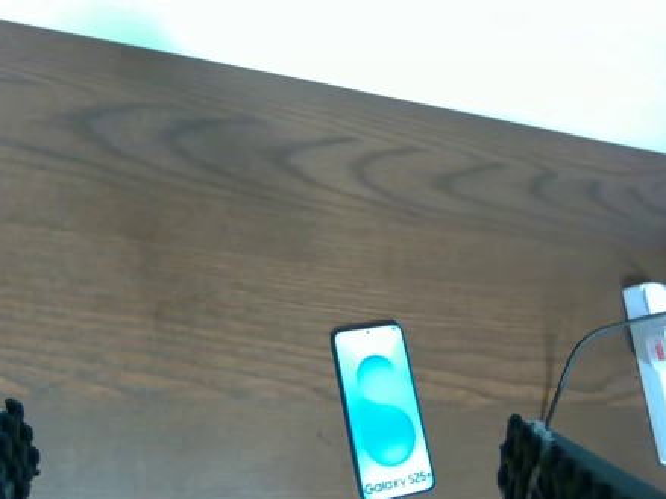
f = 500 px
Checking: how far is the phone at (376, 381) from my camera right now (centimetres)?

Around 47.1 centimetres.

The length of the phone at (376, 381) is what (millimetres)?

About 160 millimetres.

